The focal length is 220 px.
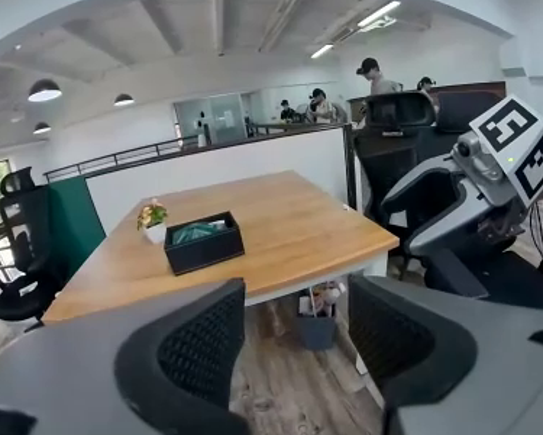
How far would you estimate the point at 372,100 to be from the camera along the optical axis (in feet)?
2.841

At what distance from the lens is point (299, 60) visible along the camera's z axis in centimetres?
559.0

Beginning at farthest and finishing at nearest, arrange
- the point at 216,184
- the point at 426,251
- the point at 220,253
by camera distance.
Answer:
the point at 216,184, the point at 220,253, the point at 426,251

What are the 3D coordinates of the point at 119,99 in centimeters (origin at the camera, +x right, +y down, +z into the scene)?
(-424.8, -297.0, 478.2)

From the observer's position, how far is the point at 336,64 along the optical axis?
5738 mm

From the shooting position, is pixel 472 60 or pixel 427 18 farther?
pixel 427 18

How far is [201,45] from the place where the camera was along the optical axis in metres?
4.813

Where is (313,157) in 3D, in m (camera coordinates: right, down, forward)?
(0.296, -0.420, 1.478)

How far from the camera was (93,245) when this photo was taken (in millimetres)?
1439

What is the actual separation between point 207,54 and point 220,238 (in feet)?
22.380

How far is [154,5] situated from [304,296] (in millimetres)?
5375

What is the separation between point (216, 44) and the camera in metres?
4.643

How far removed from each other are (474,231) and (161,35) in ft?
20.346

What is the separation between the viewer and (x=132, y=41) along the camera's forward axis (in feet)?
12.672

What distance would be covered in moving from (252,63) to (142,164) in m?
5.979

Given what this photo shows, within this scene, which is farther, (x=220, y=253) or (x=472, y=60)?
(x=472, y=60)

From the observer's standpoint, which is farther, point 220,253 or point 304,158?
point 304,158

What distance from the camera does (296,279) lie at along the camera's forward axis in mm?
531

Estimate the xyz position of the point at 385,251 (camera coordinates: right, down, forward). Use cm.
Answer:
(31.8, 10.6, 57.9)

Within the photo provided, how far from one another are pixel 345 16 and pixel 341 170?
4.780 meters

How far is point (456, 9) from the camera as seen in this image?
3.862 feet

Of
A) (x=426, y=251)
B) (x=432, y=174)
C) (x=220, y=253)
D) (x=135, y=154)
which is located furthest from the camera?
(x=135, y=154)

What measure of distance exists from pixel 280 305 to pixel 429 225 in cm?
145.1
